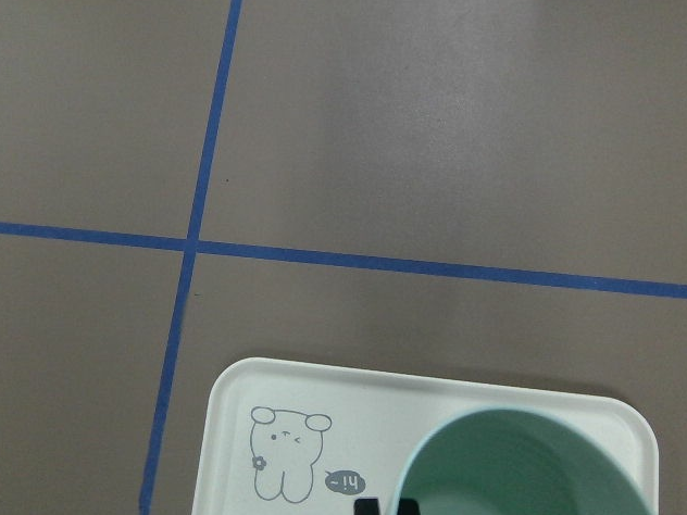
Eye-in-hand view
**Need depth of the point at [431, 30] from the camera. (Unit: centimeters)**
The point at [431, 30] sits about 41.7cm away.

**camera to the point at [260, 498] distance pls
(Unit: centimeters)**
It's roughly 36.0cm from the lens.

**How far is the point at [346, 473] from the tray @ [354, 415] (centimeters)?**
Approximately 4.0cm.

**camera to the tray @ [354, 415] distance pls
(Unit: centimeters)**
The camera is 36.4cm from the tray @ [354, 415].

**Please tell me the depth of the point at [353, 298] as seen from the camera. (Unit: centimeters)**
38.3cm.

